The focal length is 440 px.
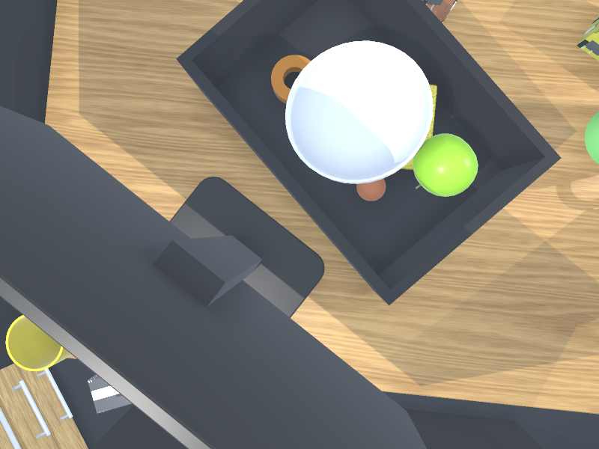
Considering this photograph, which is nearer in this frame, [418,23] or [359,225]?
[418,23]

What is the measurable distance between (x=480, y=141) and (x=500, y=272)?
188mm

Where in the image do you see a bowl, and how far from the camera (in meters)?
[359, 111], 0.570 meters

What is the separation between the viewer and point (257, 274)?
24.52 inches

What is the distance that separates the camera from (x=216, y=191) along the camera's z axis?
0.625 metres

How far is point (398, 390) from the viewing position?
2.055ft

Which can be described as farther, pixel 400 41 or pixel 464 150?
pixel 400 41

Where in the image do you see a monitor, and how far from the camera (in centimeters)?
(165, 312), 29.1 centimeters

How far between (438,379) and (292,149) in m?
0.388

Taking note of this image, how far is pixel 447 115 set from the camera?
2.052 ft

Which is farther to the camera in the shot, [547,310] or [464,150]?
[547,310]

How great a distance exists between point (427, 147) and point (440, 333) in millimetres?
271

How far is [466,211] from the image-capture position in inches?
22.11

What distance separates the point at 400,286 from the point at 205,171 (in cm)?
31.8

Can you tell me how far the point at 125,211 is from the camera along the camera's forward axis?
1.467 feet

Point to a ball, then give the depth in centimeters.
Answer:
(371, 190), 58.9 centimeters

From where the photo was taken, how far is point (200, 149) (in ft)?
2.088

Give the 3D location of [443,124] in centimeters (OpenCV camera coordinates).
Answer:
(20.4, -14.2, 62.6)

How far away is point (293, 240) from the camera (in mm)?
622

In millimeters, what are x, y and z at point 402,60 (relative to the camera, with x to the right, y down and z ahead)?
(120, -190, 514)
